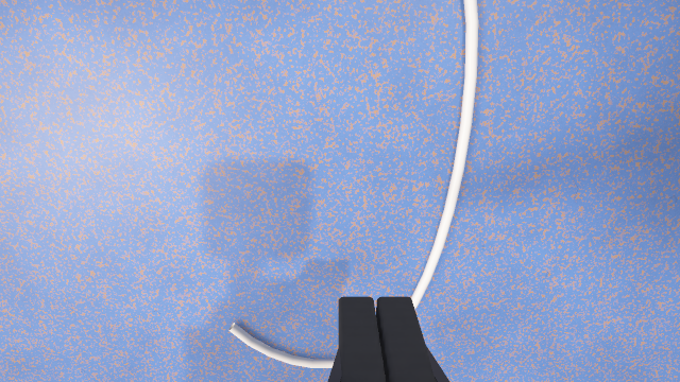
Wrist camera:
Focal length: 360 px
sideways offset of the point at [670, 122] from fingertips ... right 12.7 centimeters
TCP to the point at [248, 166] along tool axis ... 7.3 centimeters
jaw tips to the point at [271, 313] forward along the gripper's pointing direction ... 7.1 centimeters
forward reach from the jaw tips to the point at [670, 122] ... 6.9 centimeters
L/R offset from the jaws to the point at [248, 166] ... left 4.9 centimeters
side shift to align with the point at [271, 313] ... left 4.3 centimeters
